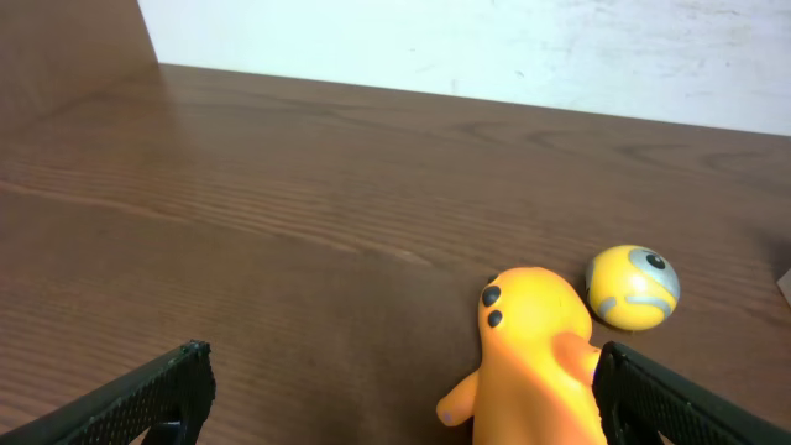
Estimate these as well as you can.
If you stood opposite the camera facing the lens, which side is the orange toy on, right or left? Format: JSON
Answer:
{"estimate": "left"}
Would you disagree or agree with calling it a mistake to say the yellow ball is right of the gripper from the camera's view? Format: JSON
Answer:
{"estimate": "disagree"}
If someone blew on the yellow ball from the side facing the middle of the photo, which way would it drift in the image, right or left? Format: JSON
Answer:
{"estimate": "right"}
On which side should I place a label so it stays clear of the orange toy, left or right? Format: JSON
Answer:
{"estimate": "left"}
